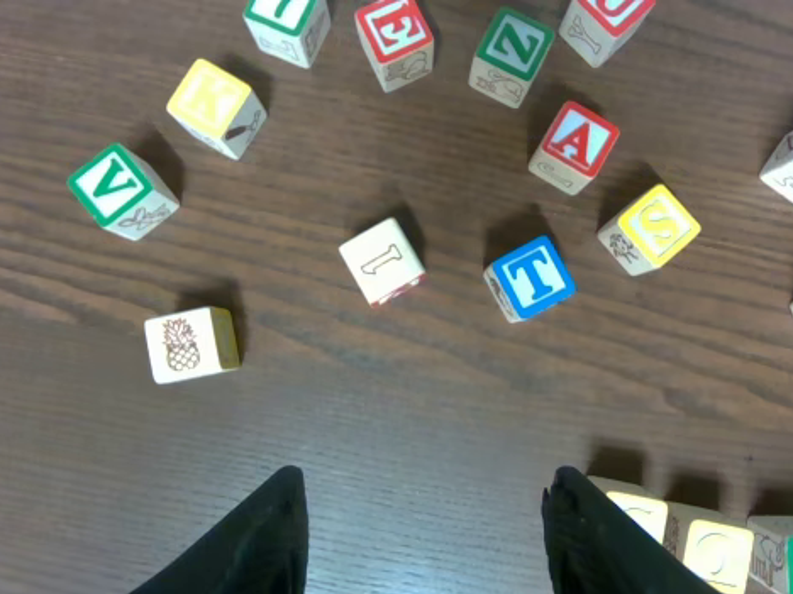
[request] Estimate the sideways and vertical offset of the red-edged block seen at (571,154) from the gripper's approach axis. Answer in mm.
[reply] 71 millimeters right, then 22 millimeters up
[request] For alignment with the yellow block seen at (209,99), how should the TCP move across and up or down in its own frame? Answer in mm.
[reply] 99 millimeters left, then 46 millimeters up
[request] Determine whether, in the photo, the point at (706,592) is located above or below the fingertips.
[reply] below
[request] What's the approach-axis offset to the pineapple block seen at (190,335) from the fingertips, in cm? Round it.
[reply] 14 centimeters
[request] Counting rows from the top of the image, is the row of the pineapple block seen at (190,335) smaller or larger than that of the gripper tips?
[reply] smaller
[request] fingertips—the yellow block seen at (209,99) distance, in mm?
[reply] 230 millimeters
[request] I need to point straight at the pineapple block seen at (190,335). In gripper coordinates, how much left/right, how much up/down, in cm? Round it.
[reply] 10 centimeters left, then 5 centimeters down
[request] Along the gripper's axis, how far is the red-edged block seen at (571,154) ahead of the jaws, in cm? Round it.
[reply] 19 centimeters
